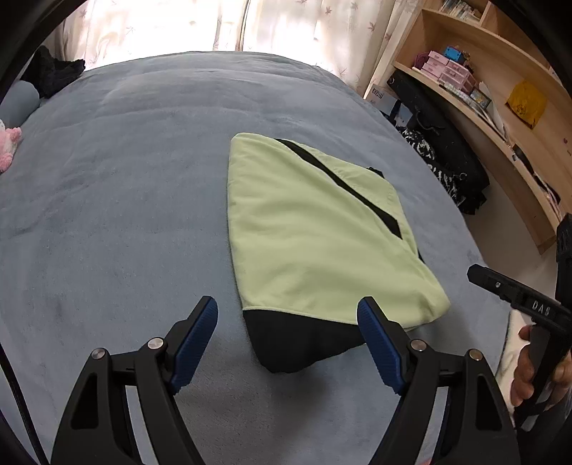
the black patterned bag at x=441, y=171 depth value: 70.8 cm
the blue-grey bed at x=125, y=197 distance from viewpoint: 23.6 cm
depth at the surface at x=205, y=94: 42.9 cm
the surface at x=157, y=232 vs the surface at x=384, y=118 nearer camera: the surface at x=157, y=232
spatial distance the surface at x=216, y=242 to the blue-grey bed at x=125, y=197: 15.1 cm
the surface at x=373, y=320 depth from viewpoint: 9.2 cm
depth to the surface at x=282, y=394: 17.2 cm
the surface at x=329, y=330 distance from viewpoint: 19.2 cm
